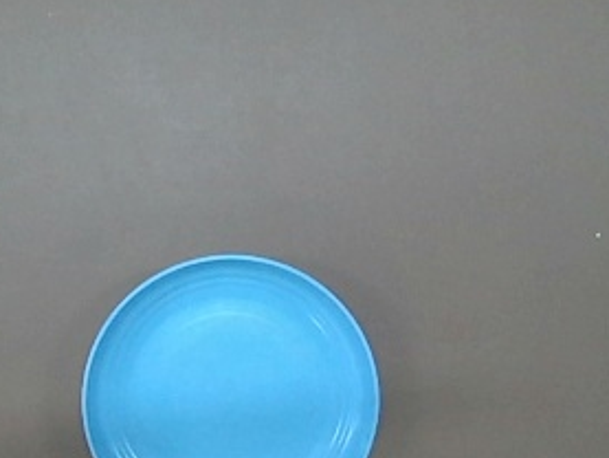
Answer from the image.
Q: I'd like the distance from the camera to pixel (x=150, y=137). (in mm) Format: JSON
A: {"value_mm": 571}
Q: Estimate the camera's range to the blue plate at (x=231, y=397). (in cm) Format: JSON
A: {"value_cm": 57.0}
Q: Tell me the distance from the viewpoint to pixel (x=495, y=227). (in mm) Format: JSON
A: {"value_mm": 604}
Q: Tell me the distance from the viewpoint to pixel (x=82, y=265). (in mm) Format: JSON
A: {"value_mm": 564}
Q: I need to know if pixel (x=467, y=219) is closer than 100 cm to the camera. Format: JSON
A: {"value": true}
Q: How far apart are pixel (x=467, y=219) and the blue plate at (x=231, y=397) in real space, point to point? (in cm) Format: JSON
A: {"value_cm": 20.0}
